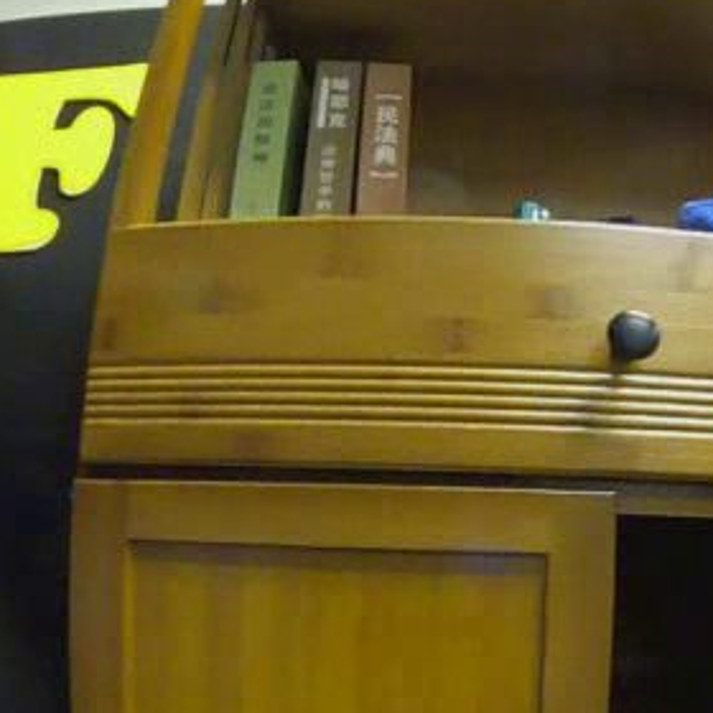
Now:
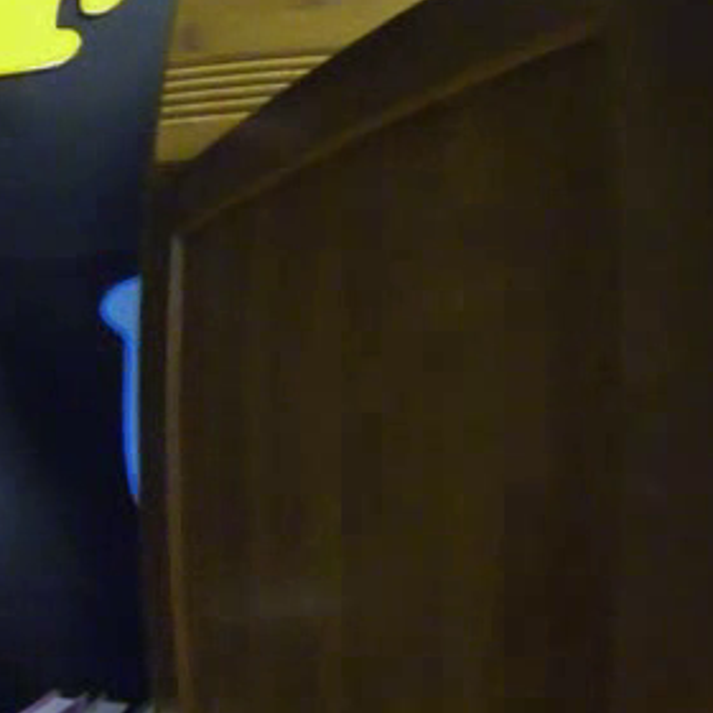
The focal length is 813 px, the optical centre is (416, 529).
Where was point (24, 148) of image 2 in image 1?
[5, 328]
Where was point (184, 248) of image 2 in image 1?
[106, 544]
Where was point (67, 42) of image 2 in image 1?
[46, 223]
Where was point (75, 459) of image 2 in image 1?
[45, 626]
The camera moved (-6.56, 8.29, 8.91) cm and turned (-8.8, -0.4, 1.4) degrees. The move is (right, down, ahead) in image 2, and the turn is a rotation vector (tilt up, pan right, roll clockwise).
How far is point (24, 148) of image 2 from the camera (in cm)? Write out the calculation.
Match in image 1: (5, 328)
Lens distortion: too large to triangulate
Depth by eye ≈ 70.5 cm
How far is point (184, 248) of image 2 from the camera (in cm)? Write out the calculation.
Match in image 1: (106, 544)
Lens distortion: too large to triangulate
Depth by eye ≈ 32.1 cm
